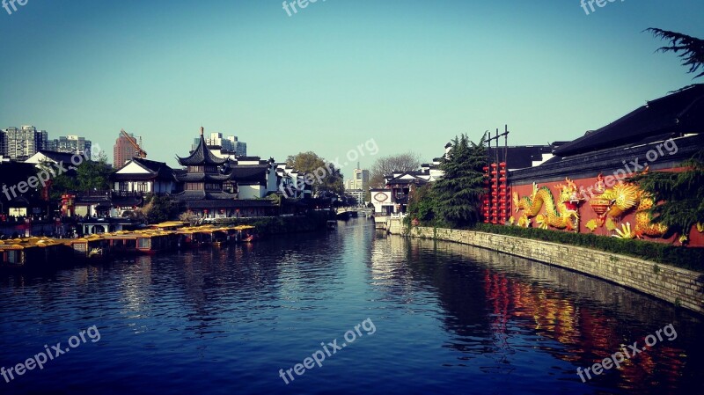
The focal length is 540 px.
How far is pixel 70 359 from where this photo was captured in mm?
20062

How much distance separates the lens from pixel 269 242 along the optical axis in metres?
67.4

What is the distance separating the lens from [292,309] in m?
27.9

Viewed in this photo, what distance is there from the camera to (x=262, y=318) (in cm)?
2612

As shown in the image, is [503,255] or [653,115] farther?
[503,255]

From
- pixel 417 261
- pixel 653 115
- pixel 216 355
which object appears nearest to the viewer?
pixel 216 355

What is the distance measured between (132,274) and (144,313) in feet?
47.0

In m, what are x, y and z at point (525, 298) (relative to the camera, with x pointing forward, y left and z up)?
(29.52, -9.52, -5.54)

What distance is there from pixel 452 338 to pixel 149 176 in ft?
215

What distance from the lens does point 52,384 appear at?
1759cm

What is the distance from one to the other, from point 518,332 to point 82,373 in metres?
16.9

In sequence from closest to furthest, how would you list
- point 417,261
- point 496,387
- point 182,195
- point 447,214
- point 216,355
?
point 496,387, point 216,355, point 417,261, point 447,214, point 182,195

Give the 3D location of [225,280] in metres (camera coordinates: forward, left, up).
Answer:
(37.44, 8.78, -5.75)

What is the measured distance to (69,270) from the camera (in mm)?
41875

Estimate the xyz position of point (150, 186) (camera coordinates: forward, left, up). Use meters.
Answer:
(78.56, 29.32, 1.67)

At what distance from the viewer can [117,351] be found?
68.6ft

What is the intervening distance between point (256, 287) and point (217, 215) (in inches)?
1726

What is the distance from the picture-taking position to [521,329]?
2344cm

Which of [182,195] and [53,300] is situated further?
[182,195]

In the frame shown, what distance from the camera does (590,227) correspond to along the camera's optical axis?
3659cm

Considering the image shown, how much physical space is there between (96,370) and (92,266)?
1107 inches

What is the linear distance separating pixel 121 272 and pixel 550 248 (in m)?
32.5

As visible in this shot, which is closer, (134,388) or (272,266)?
(134,388)
